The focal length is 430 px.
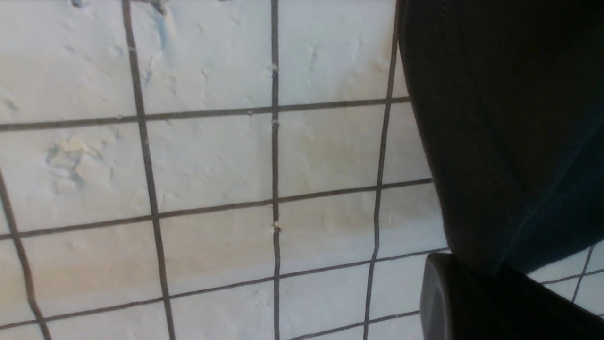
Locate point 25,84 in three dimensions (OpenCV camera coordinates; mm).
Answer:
(-88, -29, 135)

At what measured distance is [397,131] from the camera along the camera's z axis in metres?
0.182

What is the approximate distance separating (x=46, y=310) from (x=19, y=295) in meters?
0.012

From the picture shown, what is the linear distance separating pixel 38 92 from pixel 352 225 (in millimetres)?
132

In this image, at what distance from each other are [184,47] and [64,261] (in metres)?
0.093

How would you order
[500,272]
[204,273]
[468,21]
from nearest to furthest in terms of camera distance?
1. [500,272]
2. [468,21]
3. [204,273]

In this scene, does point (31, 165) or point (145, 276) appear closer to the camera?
point (31, 165)

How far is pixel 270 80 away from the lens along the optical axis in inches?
6.17

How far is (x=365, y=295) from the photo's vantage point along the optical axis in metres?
0.215

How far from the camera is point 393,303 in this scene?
0.224m

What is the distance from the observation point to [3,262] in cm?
15.6

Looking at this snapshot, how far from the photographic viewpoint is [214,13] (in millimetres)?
142

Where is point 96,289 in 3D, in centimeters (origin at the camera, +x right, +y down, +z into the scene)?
(-8.3, 4.5, 17.1)

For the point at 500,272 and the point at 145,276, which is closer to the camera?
the point at 500,272

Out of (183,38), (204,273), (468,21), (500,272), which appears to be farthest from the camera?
(204,273)

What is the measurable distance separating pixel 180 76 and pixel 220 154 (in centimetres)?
3.2

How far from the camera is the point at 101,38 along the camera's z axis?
135 mm

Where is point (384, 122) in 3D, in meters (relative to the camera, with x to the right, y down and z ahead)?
(0.034, -0.022, 0.178)

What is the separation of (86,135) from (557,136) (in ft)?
0.573

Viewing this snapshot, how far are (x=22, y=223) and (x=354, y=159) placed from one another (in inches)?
5.00

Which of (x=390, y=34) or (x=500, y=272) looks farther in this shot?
(x=390, y=34)

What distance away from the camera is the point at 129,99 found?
14.5 centimetres

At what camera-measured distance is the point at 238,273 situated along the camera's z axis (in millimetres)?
188
